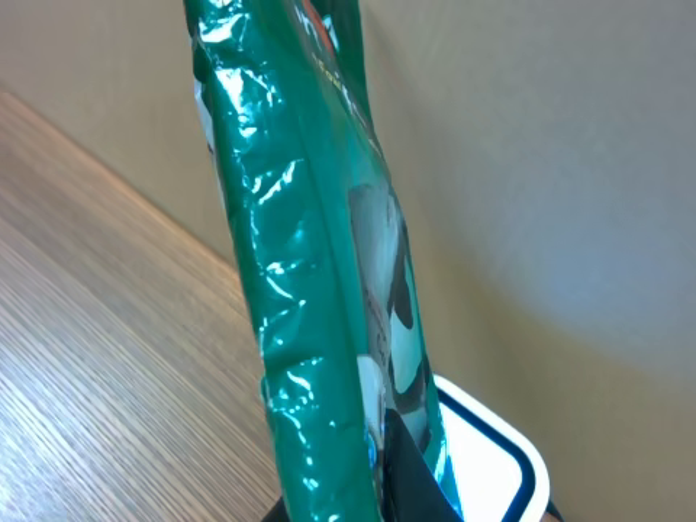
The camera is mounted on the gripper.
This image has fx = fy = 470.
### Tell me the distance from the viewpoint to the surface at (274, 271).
It's roughly 0.065 m from the lens.

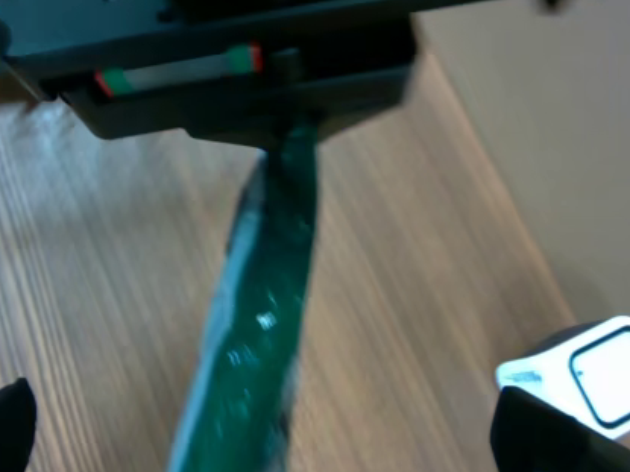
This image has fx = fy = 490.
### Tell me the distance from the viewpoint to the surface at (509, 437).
It's roughly 0.093 m from the lens.

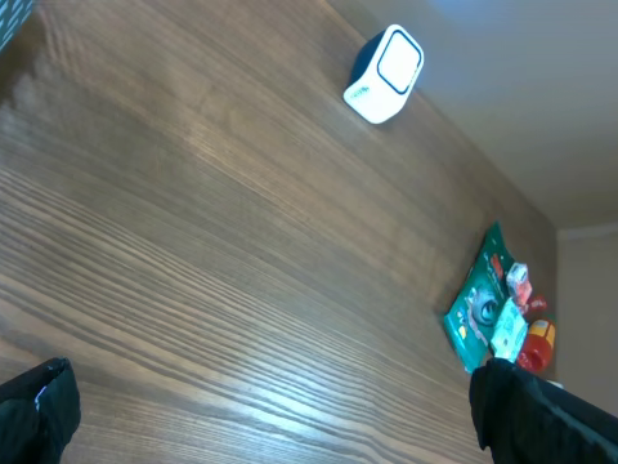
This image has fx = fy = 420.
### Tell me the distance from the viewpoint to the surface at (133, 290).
It's roughly 0.414 m from the lens.

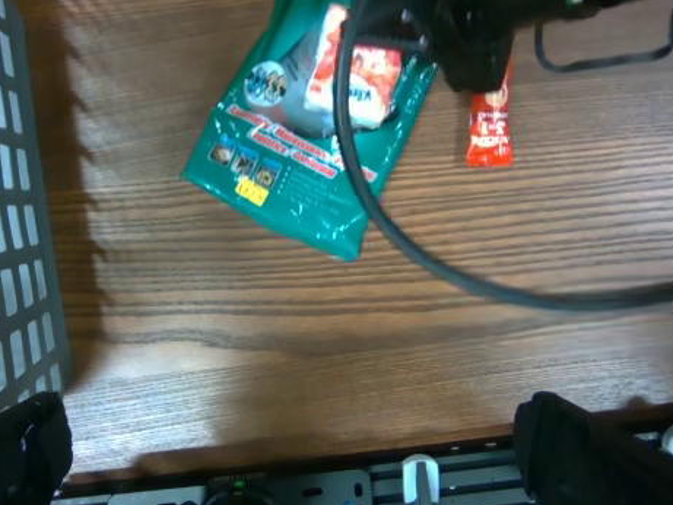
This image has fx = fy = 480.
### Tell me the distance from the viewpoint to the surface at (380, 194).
It's roughly 0.359 m from the lens.

